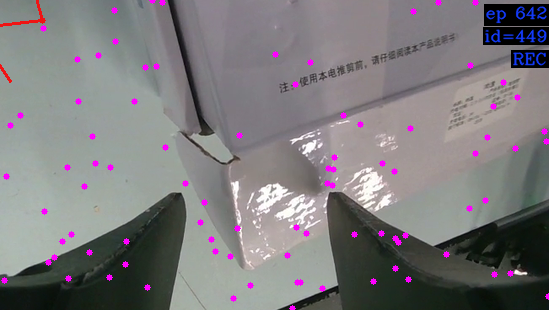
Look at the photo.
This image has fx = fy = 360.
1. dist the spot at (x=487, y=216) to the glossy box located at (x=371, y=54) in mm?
369 mm
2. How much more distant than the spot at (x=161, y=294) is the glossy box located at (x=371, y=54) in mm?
28 mm
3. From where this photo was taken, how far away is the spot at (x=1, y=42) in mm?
158 mm
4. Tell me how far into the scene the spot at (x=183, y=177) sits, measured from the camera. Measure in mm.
225 mm
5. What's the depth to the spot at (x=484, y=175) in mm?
389 mm
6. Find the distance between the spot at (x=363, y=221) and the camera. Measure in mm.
105 mm
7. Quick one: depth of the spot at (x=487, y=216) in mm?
425 mm
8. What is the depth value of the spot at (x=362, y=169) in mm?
157 mm
